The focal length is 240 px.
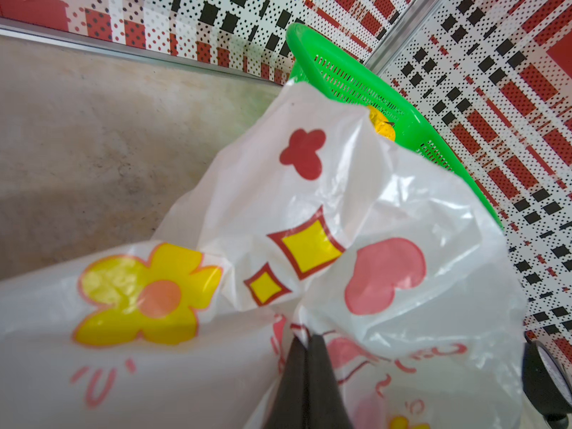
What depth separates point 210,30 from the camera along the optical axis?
12.45 inches

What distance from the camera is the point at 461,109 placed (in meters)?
0.48

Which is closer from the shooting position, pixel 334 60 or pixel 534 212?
pixel 334 60

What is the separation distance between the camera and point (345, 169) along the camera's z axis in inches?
3.14

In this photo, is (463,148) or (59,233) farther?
(463,148)

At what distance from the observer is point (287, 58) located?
0.42 m

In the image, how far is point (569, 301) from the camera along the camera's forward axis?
0.45 m

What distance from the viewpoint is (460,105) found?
48.1 cm

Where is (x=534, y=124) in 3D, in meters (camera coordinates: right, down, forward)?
(0.473, -0.161, 0.416)

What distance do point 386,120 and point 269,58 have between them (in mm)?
214

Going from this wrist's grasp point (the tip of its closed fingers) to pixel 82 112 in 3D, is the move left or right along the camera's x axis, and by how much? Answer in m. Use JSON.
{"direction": "left", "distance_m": 0.149}

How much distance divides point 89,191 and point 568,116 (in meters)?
0.68

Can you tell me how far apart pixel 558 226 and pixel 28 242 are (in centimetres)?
72.7

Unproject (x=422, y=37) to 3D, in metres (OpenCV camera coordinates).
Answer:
(0.295, -0.358, 0.492)

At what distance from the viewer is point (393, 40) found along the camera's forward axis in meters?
0.51

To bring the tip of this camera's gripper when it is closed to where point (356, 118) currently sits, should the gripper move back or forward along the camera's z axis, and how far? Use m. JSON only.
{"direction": "back", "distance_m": 0.018}

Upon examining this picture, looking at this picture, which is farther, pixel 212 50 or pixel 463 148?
pixel 463 148

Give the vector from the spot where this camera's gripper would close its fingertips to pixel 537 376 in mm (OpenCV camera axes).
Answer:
(348, 165, 217)

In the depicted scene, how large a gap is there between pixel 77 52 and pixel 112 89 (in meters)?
0.04

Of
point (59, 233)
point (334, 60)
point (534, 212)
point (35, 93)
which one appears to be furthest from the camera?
point (534, 212)

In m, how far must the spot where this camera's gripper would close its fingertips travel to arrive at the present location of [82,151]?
0.18

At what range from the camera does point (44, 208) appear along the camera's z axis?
0.453 ft

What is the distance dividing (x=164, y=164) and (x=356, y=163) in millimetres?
164

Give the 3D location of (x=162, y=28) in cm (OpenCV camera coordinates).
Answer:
(-13.8, -19.7, 28.2)

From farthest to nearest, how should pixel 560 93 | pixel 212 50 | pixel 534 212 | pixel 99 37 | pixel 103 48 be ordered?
pixel 534 212 > pixel 560 93 > pixel 212 50 > pixel 99 37 > pixel 103 48

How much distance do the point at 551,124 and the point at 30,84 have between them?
70.0cm

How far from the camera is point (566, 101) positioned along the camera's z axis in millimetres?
384
